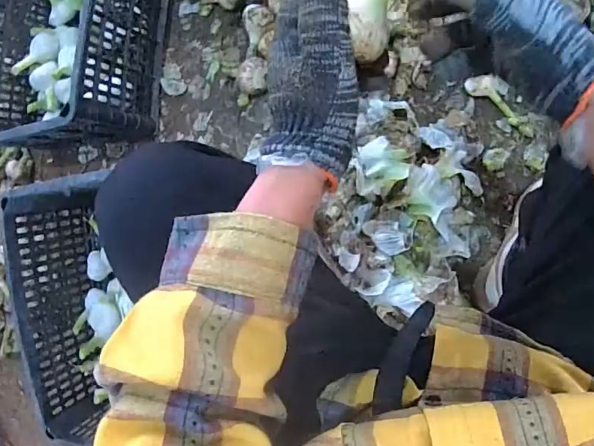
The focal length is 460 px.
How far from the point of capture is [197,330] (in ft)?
0.851

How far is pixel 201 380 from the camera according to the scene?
24.5cm

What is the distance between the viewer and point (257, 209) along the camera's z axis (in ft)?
0.944

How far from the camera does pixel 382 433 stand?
259 mm

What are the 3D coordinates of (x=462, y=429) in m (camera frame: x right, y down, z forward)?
(0.099, 0.123, 0.244)

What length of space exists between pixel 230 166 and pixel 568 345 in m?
0.319

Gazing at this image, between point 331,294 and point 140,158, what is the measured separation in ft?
0.650

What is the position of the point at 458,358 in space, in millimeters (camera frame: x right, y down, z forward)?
(130, 108, 344)

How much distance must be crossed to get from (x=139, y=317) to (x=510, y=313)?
12.35 inches

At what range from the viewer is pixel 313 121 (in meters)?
0.267

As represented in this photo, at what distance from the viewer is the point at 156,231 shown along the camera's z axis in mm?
340

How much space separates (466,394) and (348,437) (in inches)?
4.85

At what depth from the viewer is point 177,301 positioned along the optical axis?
264 millimetres

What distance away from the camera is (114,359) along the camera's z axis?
25.3 centimetres

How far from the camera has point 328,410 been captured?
0.343 meters

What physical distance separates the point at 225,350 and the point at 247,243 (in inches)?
2.58

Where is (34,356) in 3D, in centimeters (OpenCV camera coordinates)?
(-45.3, 21.2, 67.3)
